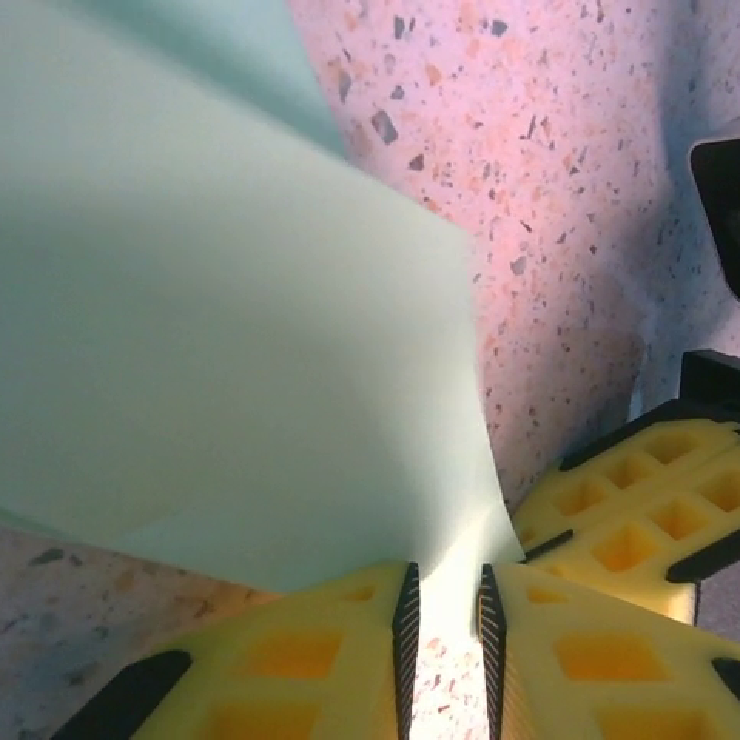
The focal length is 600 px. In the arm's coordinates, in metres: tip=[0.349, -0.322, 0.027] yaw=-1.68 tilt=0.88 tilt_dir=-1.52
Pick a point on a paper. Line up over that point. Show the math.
Paper: pixel (215, 346)
Where the gripper would land: (410, 565)
Offset right in the image ≈ -0.027 m
Offset up in the image ≈ 0.043 m
Image right, in the arm's axes = (cos(yaw), sin(yaw)) = (cos(-1.68), sin(-1.68)) = (-0.109, -0.994)
Image up, in the arm's axes = (-sin(yaw), cos(yaw)) = (0.994, -0.109)
Move = offset right × image right + offset up × image up = -0.027 × (-0.109, -0.994) + 0.043 × (0.994, -0.109) = (0.046, 0.022) m
New position = tip + move = (0.349, -0.322) + (0.046, 0.022) = (0.395, -0.300) m
Length of the move = √(0.046² + 0.022²) = 0.051 m
Lined up to begin with (within 0.02 m)? 0.051 ≥ 0.02, so no
